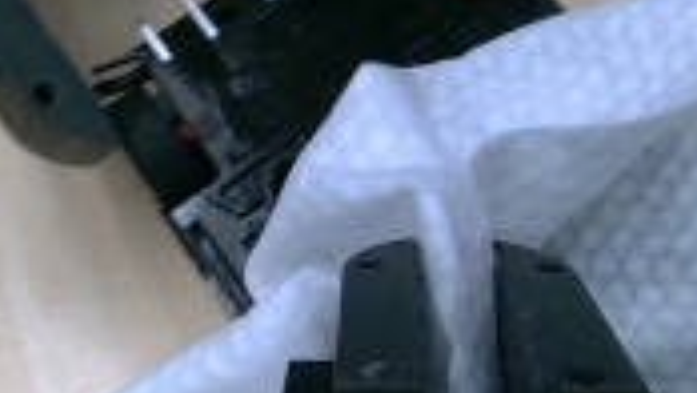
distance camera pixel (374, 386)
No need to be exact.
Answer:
0.07 m
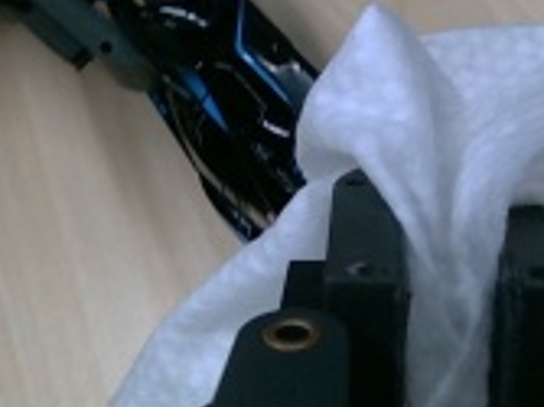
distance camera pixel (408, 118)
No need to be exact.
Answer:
0.09 m
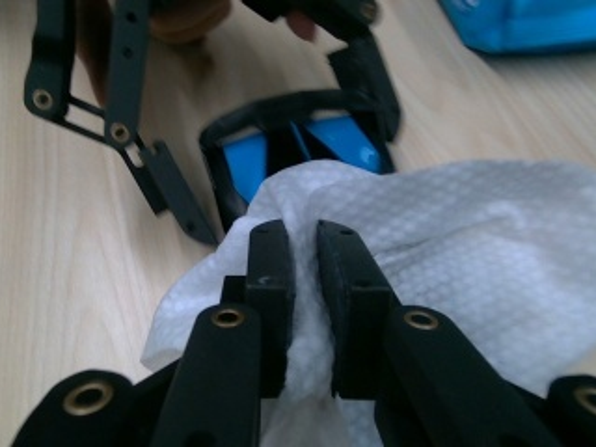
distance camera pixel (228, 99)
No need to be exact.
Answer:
0.20 m
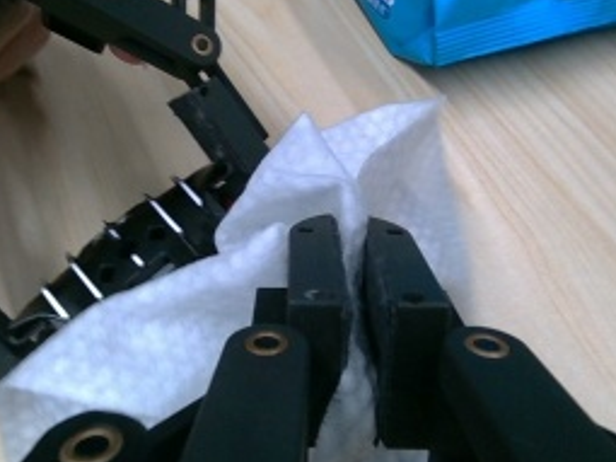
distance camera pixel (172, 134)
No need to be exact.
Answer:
0.18 m
